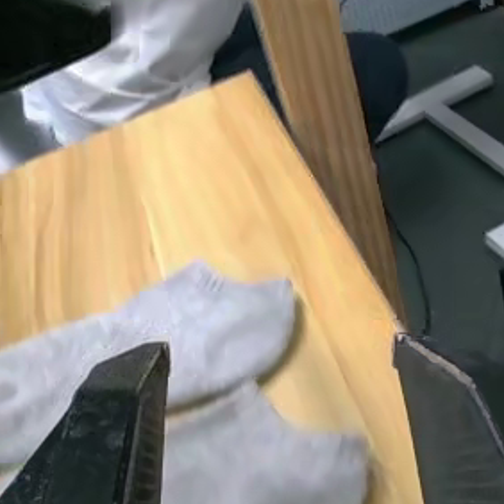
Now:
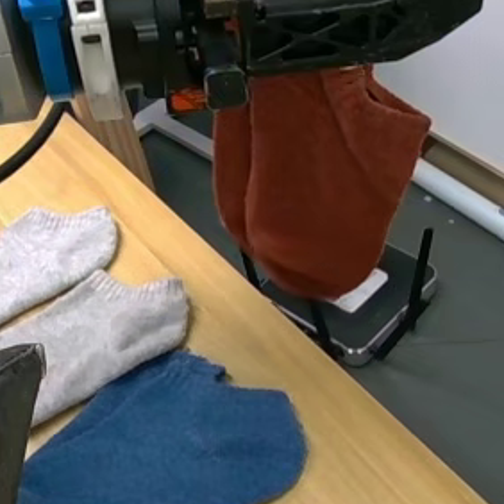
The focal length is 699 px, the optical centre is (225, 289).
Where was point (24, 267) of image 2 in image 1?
hidden
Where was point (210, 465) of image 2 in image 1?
out of view
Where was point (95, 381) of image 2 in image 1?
out of view
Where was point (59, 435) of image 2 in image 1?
out of view
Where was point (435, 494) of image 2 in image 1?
out of view
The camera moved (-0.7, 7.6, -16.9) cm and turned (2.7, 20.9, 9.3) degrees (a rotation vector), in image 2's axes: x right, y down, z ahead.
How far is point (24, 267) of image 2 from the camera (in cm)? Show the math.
Same point in image 1: hidden, so can't triangulate
Estimated depth ≈ 48.0 cm
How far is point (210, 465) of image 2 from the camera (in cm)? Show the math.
Same point in image 1: out of view, so can't triangulate
Estimated depth ≈ 36.5 cm
